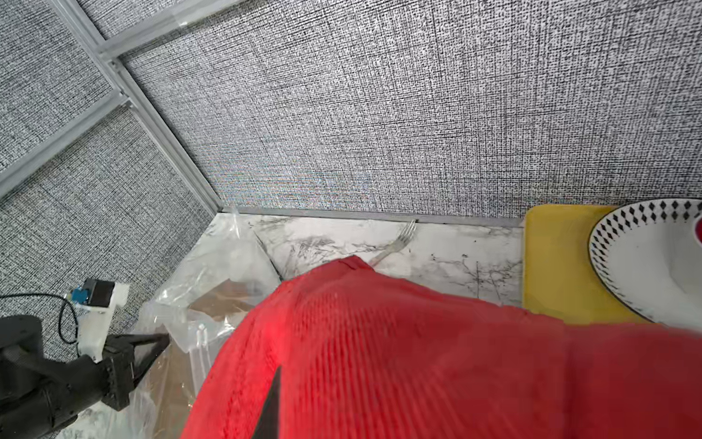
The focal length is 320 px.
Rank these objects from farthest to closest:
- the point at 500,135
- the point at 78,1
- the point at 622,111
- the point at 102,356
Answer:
the point at 78,1
the point at 500,135
the point at 622,111
the point at 102,356

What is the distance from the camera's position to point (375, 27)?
1.524ft

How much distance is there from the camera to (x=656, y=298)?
18.11 inches

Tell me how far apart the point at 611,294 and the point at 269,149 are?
634mm

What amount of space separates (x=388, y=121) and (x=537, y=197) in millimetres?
262

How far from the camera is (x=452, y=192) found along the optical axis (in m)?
0.599

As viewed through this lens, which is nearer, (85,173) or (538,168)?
(538,168)

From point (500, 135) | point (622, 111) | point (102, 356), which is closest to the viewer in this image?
point (102, 356)

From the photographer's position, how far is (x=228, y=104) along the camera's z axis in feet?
2.193

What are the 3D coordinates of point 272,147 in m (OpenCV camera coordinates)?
(-0.184, -0.156, 0.706)

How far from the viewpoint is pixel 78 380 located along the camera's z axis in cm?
33.2

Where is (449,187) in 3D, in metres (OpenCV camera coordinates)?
(0.173, -0.055, 0.597)

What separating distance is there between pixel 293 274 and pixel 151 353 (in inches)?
12.68

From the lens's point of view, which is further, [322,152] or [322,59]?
[322,152]

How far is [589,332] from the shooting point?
0.091 meters

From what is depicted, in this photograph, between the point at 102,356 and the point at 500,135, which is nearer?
the point at 102,356

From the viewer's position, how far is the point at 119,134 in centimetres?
71.7

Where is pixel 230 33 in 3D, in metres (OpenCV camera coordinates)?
(-0.226, -0.324, 0.552)

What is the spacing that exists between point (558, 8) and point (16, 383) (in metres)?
0.682

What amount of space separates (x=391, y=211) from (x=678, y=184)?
0.411m

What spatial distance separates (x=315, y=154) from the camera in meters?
0.672

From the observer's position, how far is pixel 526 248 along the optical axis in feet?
1.835

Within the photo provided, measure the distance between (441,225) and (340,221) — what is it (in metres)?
0.230
